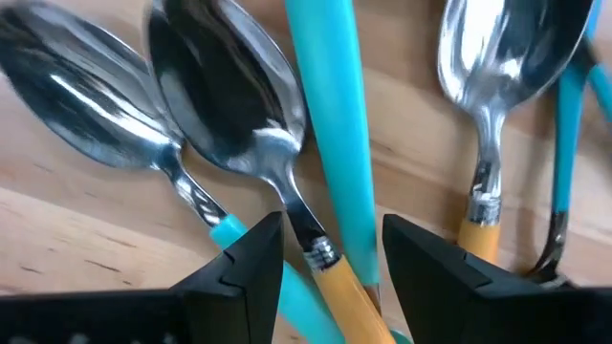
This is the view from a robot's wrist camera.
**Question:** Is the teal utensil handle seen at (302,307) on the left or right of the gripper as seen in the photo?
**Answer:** left

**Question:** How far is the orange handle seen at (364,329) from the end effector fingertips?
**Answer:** approximately 1.4 inches

